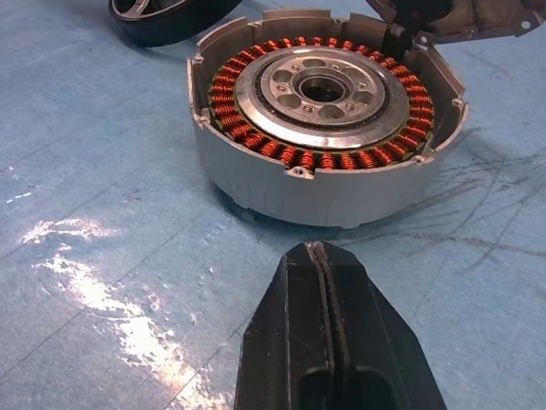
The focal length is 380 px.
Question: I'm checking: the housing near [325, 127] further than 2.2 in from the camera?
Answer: yes

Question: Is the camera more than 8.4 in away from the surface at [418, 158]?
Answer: no

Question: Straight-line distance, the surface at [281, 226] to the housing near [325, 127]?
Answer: About 1.5 in, straight-line.

